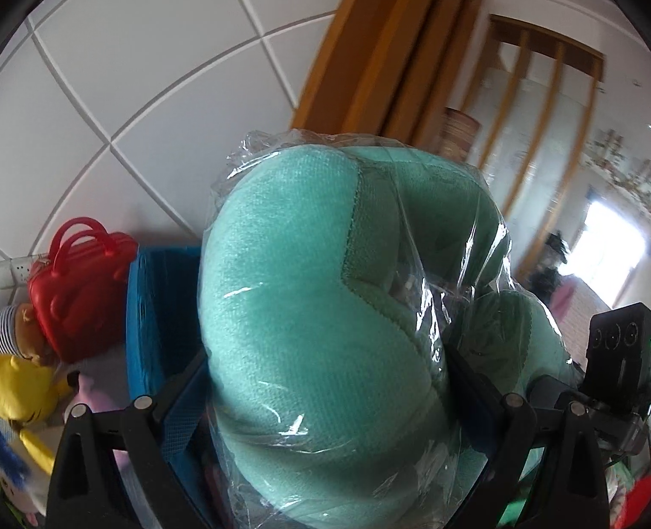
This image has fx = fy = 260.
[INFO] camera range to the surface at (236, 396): 8 cm.
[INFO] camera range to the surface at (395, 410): 7 cm.
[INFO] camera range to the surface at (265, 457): 7 cm.
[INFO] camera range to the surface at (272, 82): 53 cm.
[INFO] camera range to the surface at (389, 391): 7 cm.
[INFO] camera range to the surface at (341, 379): 7 cm.
